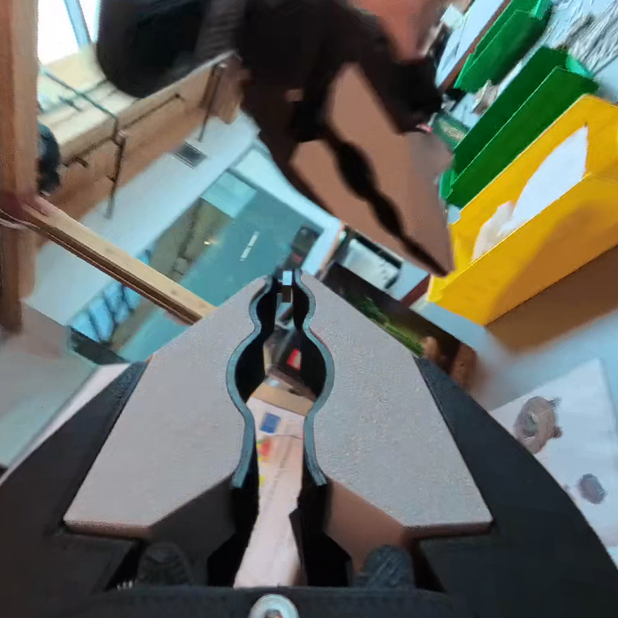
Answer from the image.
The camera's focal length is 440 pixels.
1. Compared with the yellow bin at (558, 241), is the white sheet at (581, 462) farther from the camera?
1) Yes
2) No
2
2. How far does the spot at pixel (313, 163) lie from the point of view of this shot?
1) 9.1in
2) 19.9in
1
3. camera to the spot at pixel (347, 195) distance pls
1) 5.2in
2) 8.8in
2
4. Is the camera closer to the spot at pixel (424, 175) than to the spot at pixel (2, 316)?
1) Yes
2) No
1
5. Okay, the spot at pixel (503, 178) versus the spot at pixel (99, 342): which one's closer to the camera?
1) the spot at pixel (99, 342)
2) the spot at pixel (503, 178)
2
